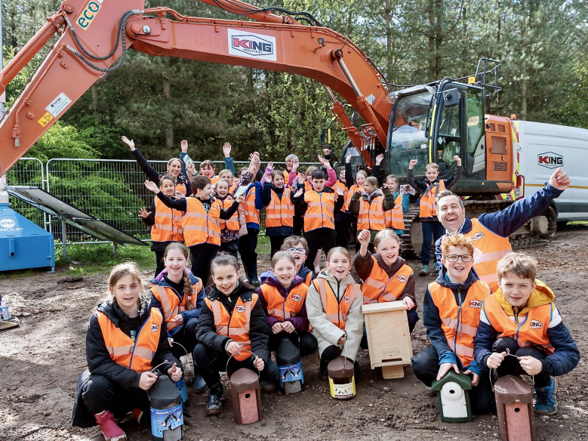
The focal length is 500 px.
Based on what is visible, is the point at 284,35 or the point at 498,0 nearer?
the point at 284,35

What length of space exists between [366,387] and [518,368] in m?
1.13

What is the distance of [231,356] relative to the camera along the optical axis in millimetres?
3451

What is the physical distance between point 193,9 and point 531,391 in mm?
17353

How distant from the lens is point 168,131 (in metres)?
17.4

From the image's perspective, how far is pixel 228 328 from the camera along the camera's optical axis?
3.53 meters

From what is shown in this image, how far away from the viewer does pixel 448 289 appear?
3.37 metres

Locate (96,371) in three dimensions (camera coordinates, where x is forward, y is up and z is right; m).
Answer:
(2.95, -0.91, -1.19)

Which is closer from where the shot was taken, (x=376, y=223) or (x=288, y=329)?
(x=288, y=329)

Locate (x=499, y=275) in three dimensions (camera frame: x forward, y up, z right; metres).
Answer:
(3.02, -0.33, 1.23)

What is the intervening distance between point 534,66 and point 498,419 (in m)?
19.5

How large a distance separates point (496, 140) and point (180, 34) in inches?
259

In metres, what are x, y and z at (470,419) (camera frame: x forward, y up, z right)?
(3.08, -1.22, 1.08)

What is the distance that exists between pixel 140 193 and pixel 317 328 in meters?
8.33

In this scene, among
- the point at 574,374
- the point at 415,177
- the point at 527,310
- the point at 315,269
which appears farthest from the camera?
the point at 415,177

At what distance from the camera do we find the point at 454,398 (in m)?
3.06

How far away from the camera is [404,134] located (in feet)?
29.7

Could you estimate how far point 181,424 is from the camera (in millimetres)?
2971

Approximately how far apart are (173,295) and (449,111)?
650 cm

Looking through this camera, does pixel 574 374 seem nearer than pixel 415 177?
Yes

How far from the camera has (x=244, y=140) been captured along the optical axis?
19908 millimetres

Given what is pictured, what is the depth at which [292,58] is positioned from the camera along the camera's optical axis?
7.44 metres

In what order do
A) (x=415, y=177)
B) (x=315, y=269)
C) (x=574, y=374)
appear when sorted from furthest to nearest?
(x=415, y=177)
(x=315, y=269)
(x=574, y=374)
